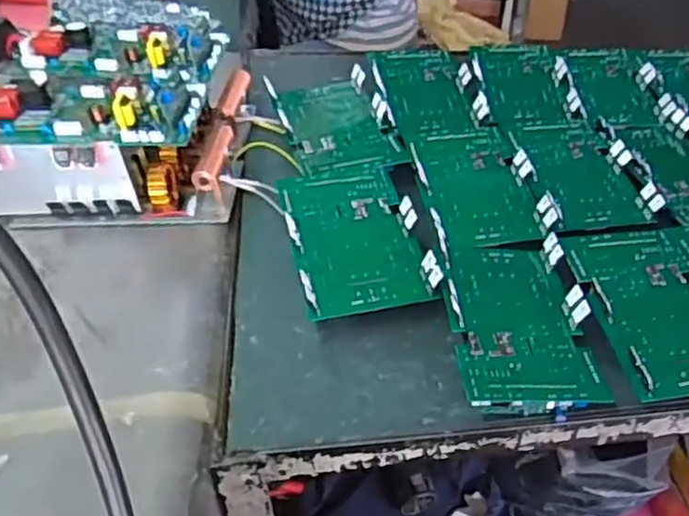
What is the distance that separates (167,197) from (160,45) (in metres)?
0.204

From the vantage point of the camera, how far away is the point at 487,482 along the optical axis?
2.958 ft

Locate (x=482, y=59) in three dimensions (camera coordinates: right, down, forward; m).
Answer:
(0.228, -0.314, 1.119)

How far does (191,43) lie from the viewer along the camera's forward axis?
925mm

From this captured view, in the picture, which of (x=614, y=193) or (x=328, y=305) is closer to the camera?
(x=328, y=305)

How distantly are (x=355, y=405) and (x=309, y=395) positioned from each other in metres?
0.042

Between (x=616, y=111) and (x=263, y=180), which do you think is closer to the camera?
(x=263, y=180)

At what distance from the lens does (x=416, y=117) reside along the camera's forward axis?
96.7cm

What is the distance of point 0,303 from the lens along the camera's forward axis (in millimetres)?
713

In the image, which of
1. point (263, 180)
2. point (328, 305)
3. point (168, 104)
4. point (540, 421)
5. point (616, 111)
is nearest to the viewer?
point (540, 421)

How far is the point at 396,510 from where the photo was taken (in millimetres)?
831

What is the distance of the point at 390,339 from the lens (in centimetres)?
66.2

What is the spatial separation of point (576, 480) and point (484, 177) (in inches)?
16.02

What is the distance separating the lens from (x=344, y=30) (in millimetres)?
1587

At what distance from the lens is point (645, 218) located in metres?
0.775

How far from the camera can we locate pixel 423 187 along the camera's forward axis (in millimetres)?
817

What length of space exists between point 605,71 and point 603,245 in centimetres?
51.6

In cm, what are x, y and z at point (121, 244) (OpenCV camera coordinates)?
(-23.1, -0.9, 79.3)

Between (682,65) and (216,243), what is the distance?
0.899 m

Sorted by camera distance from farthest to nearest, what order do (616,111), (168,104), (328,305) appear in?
1. (616,111)
2. (168,104)
3. (328,305)

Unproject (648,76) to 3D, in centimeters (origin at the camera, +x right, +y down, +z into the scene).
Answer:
(49.4, -29.4, 107.7)

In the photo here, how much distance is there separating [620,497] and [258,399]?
0.513 m

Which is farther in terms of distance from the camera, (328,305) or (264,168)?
(264,168)
